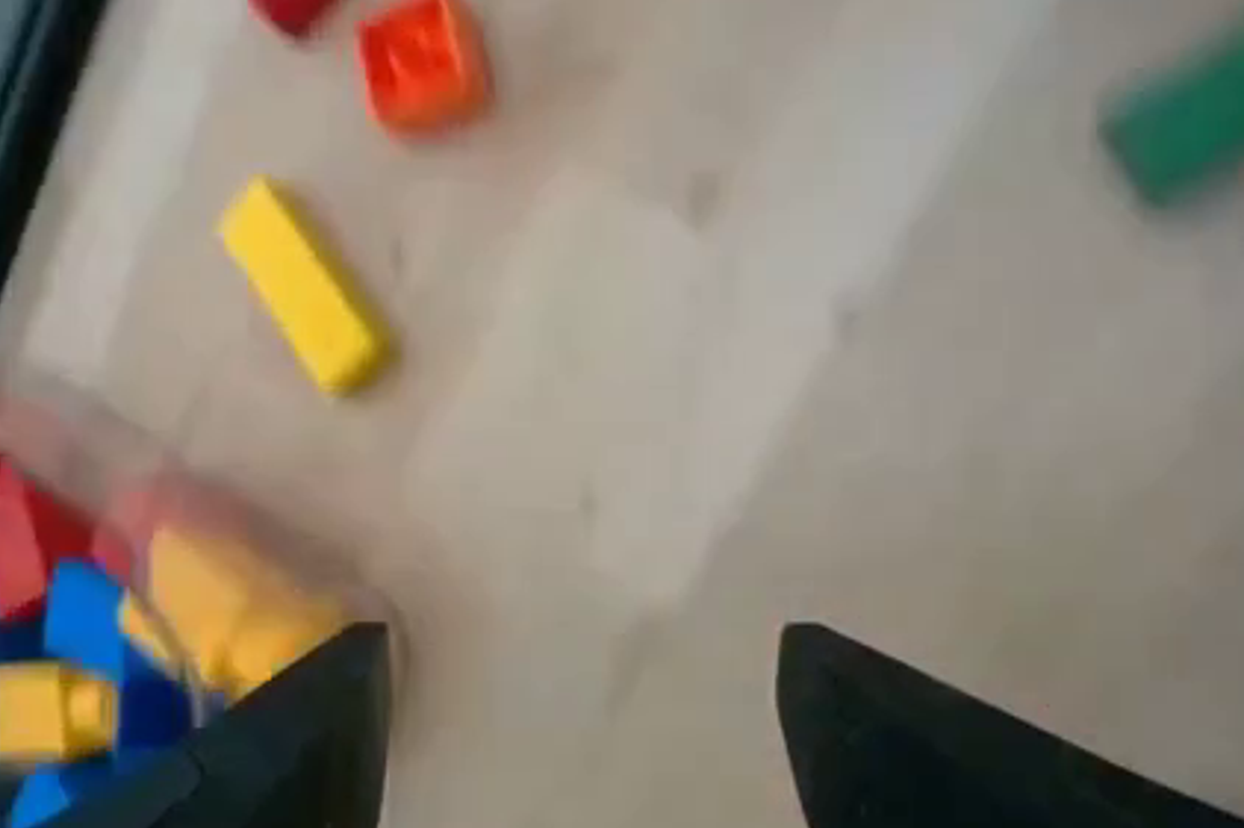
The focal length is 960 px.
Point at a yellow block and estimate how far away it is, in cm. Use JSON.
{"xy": [328, 322], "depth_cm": 29.8}
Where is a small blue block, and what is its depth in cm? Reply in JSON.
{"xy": [86, 596], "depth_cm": 31.4}
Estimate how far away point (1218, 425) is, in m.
0.21
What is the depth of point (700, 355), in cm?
26.1
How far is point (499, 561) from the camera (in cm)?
29.1
